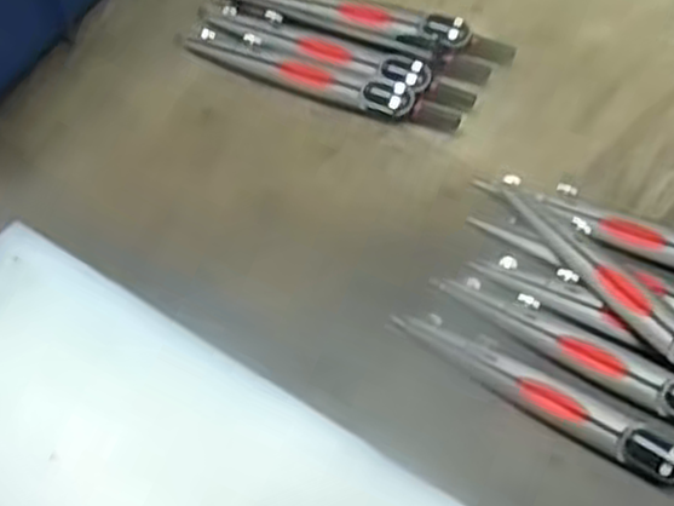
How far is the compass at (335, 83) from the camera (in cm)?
41.7
